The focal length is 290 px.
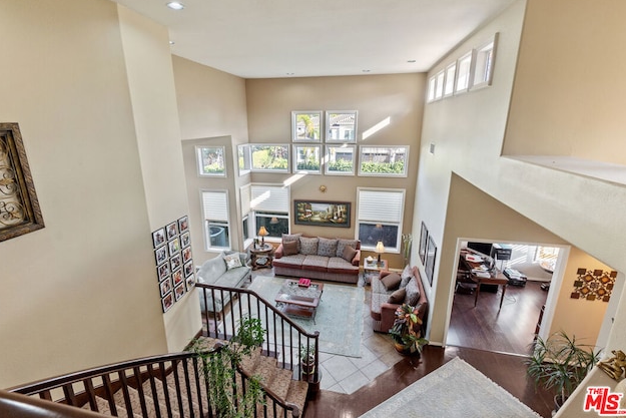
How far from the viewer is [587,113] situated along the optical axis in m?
2.79

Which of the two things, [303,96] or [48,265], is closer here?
[48,265]

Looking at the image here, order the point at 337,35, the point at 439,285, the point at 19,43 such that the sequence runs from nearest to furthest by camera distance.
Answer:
the point at 19,43, the point at 337,35, the point at 439,285

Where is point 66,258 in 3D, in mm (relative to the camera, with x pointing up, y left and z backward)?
(-420, 2112, -2493)

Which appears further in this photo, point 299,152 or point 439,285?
point 299,152

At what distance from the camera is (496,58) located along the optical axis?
3.20 meters

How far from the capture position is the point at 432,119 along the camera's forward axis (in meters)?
6.35

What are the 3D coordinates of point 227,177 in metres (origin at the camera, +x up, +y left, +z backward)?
(0.85, 2.31, -7.91)

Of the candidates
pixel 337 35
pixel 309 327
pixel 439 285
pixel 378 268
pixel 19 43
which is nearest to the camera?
pixel 19 43

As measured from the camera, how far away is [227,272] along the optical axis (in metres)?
7.48

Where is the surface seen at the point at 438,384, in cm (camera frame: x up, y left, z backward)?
(-265, -190, -444)

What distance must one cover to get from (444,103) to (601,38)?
107 inches

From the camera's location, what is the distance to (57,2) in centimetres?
233

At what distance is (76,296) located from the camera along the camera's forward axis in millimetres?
2593

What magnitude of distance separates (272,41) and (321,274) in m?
5.71

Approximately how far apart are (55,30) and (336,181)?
6.72 m

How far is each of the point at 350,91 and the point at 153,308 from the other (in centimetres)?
670

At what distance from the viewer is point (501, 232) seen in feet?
15.0

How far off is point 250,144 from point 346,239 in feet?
13.1

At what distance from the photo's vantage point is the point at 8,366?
2.08 metres

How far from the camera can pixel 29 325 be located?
2213 mm

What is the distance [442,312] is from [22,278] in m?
5.47
